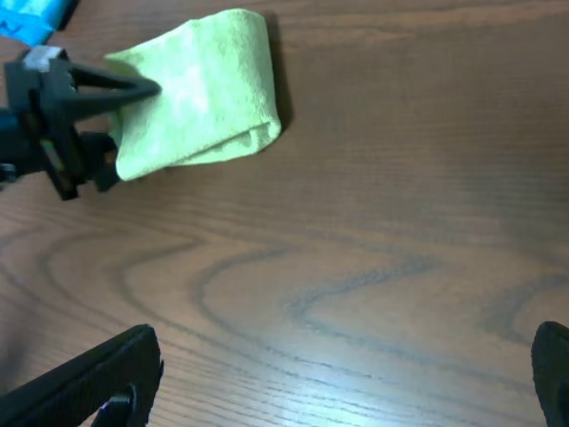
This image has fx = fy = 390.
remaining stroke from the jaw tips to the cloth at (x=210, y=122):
244 mm
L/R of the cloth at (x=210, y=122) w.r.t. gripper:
Left
